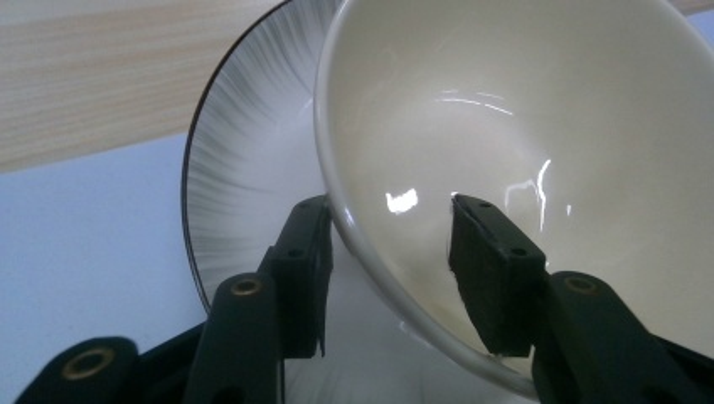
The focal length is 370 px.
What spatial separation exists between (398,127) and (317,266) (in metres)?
0.078

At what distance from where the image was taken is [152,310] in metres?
0.118

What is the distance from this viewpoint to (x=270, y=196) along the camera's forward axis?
12.7 cm

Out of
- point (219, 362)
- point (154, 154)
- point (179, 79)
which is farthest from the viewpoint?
point (179, 79)

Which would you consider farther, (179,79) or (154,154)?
(179,79)

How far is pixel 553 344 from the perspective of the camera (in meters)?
0.064

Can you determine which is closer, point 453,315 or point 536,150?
point 453,315

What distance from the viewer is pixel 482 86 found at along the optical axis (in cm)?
14.6

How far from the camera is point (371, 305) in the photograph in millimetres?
126

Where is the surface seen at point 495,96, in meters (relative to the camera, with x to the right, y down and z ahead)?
(0.057, -0.043, 0.148)

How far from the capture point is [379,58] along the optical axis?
11.4 centimetres

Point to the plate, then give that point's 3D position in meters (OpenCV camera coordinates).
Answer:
[245,169], at (-0.037, -0.011, 0.122)

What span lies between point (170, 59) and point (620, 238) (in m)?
0.200

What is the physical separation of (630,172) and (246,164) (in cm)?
13.2

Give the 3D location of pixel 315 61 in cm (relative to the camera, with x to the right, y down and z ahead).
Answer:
(-1.5, -5.4, 14.0)

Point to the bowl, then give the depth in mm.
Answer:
[524, 110], 145 mm

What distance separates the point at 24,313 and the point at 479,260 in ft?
0.439

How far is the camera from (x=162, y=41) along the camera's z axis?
0.172 meters

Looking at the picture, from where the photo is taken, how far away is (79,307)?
114 millimetres
